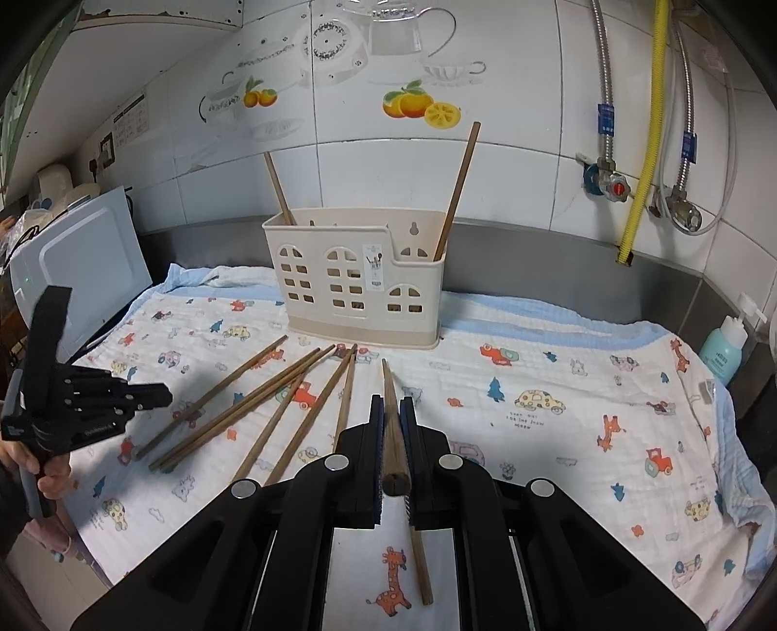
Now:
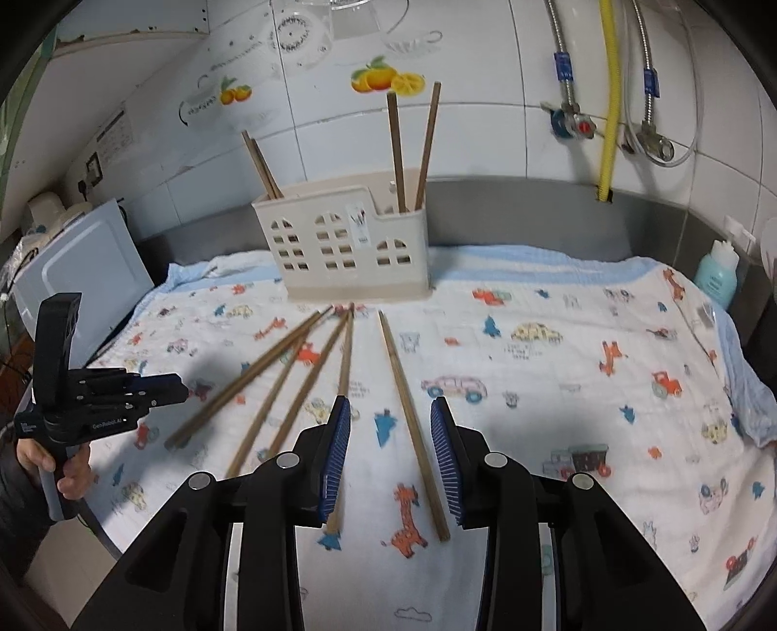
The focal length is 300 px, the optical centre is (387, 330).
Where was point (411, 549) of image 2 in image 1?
[394, 609]
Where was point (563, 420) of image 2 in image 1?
hidden
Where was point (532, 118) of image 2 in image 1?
[565, 169]
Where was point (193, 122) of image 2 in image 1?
[212, 120]
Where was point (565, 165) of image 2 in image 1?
[590, 222]
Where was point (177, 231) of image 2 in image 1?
[182, 231]
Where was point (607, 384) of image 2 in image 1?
[603, 459]
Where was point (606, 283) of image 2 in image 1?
[614, 348]
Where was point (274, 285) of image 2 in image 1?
[275, 308]
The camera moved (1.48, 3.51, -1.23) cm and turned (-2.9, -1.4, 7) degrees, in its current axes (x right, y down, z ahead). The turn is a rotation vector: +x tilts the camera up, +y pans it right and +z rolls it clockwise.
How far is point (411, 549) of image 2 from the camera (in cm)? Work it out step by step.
Match in image 1: (394, 609)
Lens distortion: too large to triangulate
Estimated depth ≈ 15.4 cm
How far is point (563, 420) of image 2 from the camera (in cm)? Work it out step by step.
Match in image 1: hidden, so can't triangulate
Estimated depth ≈ 20.3 cm
